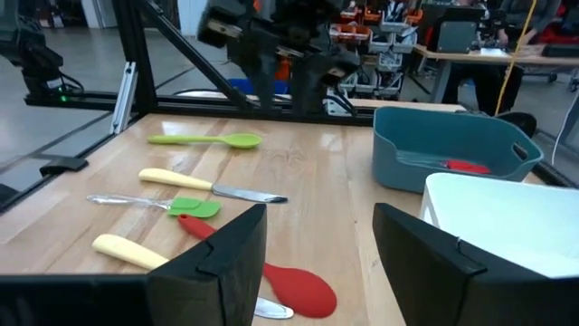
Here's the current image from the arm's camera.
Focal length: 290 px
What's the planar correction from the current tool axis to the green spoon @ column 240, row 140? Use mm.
100 millimetres left / 88 millimetres down
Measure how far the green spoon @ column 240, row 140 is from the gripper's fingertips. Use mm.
417 millimetres
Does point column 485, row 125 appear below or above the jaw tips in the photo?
above
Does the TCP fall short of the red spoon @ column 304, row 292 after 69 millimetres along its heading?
yes
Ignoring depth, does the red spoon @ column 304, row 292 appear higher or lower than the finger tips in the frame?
lower
